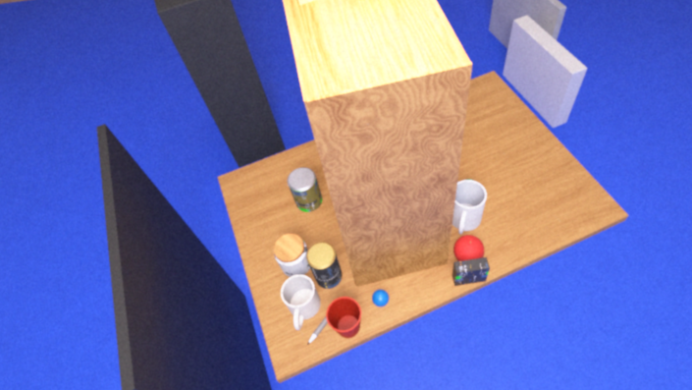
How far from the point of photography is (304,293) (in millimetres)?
1111

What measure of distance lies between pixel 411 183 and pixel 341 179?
133mm

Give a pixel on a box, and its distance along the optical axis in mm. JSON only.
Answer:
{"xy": [470, 271], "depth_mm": 1015}

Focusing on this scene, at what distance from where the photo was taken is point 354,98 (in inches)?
23.84

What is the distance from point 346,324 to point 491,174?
55.7 centimetres

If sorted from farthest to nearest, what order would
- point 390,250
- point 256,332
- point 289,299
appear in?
point 256,332, point 289,299, point 390,250

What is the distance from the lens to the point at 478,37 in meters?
2.709

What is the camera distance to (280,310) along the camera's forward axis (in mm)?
1099

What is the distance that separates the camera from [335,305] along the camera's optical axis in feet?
3.333

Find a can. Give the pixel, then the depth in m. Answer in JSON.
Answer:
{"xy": [304, 190], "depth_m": 1.152}

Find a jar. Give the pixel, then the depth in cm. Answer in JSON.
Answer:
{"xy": [292, 254], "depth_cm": 106.8}

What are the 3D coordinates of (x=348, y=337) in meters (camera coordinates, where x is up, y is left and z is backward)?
(-0.316, -0.008, -1.032)

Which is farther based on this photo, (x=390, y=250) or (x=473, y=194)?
(x=473, y=194)

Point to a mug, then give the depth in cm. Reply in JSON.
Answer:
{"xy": [298, 296], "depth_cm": 110.9}

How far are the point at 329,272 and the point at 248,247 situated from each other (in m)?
0.275

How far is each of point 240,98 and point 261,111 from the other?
0.426 ft

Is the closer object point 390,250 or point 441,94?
point 441,94

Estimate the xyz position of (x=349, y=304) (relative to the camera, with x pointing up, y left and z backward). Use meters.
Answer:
(-0.241, -0.010, -1.023)

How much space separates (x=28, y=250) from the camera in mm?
2258

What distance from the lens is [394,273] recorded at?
3.572ft

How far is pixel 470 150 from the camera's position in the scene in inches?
50.63
